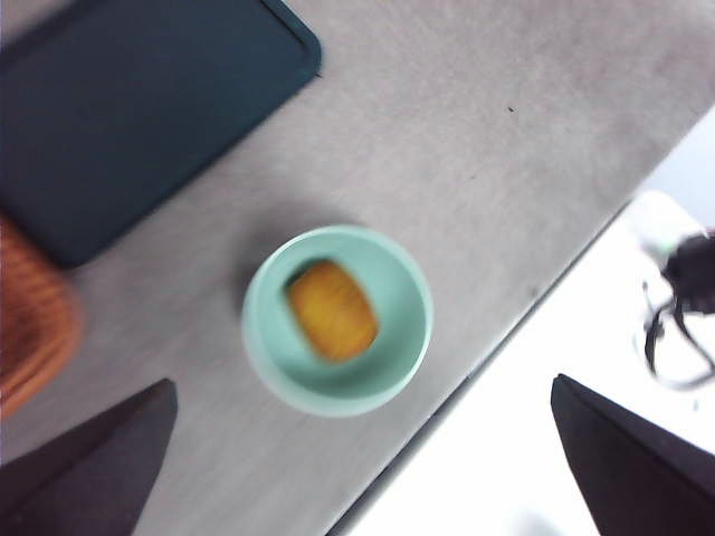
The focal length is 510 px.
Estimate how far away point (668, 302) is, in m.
0.423
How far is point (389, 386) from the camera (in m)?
0.332
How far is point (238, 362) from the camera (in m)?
0.365
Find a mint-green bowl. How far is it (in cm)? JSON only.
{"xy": [351, 388], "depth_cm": 34.4}
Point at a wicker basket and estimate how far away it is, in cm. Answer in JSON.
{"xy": [38, 306], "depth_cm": 30.4}
